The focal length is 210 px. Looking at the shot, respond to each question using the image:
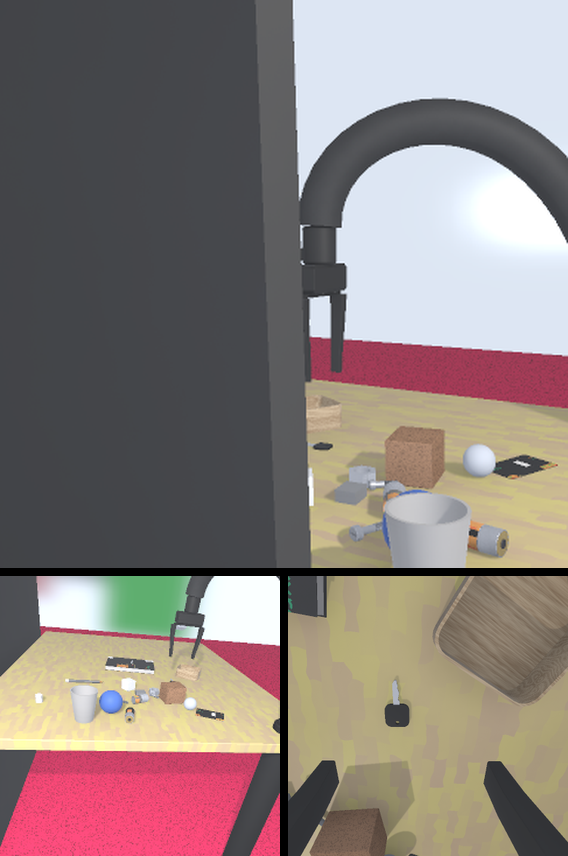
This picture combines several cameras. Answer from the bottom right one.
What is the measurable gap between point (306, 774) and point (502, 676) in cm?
24.1

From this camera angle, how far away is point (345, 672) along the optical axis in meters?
0.186

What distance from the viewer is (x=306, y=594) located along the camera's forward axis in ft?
0.473

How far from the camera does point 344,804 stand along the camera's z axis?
0.256 meters

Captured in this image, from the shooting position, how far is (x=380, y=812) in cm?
26.3

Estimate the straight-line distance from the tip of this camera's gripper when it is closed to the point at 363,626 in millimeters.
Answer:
130

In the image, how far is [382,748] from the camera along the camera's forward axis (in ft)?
0.728

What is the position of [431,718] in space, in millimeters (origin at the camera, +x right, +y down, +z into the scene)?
(4, 3, 208)

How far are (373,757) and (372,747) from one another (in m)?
0.014

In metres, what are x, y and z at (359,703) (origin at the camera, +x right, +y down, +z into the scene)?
(-0.068, -0.012, 0.199)

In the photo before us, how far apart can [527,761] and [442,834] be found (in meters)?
0.151

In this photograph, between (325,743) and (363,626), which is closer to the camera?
(363,626)

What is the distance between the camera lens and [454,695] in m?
0.199

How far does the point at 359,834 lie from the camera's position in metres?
0.227

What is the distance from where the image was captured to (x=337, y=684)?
7.50 inches

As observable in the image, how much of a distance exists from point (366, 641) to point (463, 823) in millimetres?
249

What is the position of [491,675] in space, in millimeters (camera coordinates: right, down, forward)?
(57, -36, 189)

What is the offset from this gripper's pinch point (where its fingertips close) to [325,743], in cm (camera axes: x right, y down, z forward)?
(-10.4, 0.0, 10.5)

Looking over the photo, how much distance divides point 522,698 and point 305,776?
24.9 centimetres

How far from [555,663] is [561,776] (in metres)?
0.143

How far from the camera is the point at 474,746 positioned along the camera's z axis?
223 millimetres
